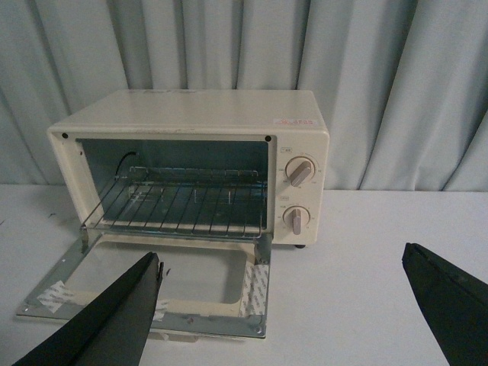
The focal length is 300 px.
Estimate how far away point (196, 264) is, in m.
0.449
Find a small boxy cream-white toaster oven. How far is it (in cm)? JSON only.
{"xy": [200, 178], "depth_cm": 58.2}
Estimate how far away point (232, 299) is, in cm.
39.9
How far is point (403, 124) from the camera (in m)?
0.533
